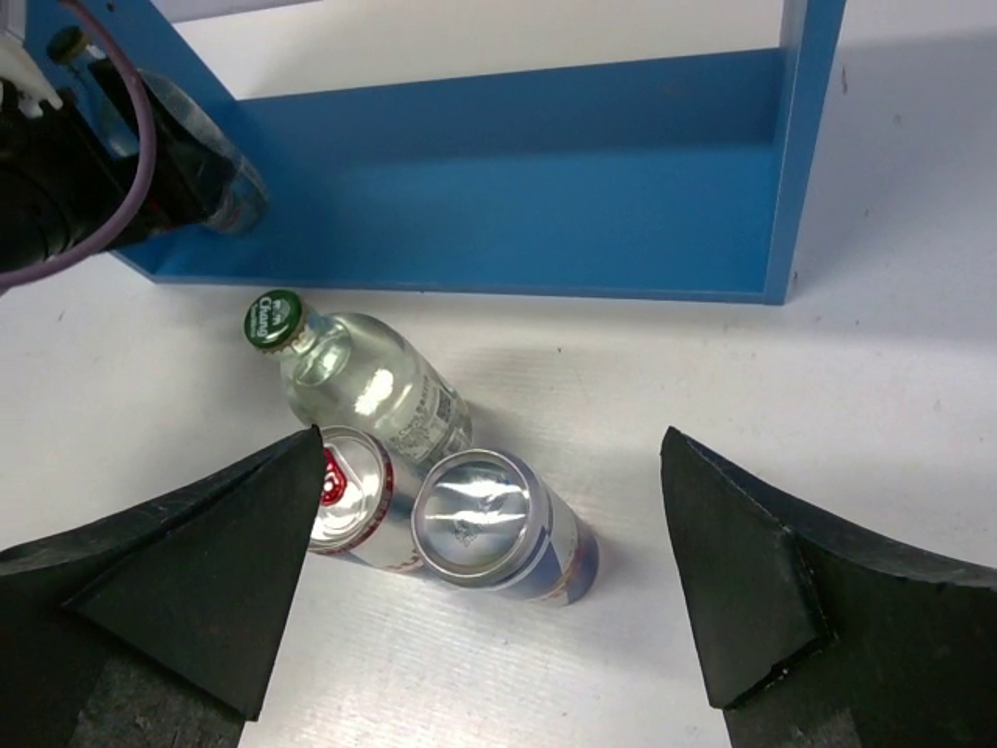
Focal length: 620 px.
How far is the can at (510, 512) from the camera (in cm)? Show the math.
Physical size: about 4.7 cm
Edges: (495, 589), (521, 459)
Size in the image = sqrt((521 - 495)^2 + (589 - 459)^2) = 133 px
Depth = focal length * physical size / size in the image = 620 * 4.7 / 133 = 21.9 cm
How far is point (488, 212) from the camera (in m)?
0.441
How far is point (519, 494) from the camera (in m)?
0.220
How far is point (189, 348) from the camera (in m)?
0.490
